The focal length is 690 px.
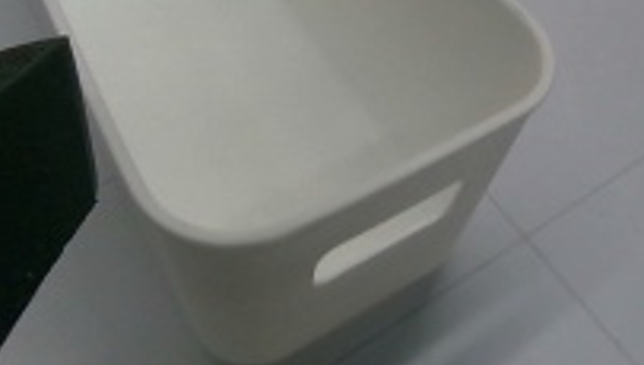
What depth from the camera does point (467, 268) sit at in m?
0.23

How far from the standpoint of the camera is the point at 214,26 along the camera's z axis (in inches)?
10.94

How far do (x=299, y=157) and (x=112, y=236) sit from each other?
67 mm

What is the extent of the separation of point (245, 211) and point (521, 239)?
94mm

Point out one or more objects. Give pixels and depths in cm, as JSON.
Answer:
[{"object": "bin", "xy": [350, 217], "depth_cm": 13.6}]

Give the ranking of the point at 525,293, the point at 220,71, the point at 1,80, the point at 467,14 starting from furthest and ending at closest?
the point at 220,71 → the point at 525,293 → the point at 467,14 → the point at 1,80

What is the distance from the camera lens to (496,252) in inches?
9.06

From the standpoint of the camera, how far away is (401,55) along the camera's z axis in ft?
0.71

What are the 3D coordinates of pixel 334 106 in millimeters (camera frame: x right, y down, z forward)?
(5, -29, 259)

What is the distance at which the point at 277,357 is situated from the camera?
7.88 inches

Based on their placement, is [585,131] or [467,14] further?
[585,131]

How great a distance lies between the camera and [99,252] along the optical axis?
0.23m

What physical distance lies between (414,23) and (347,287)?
0.08m

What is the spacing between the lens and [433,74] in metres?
0.20

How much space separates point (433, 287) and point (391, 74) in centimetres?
7.1

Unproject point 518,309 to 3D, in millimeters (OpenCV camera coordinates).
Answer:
(63, 41, 220)

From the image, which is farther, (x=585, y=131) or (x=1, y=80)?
(x=585, y=131)

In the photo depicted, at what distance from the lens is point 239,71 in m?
0.27
